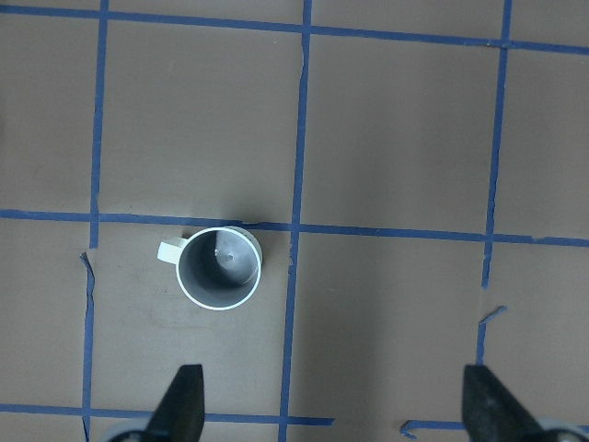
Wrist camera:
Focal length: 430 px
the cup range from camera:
519mm
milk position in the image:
no milk in this image
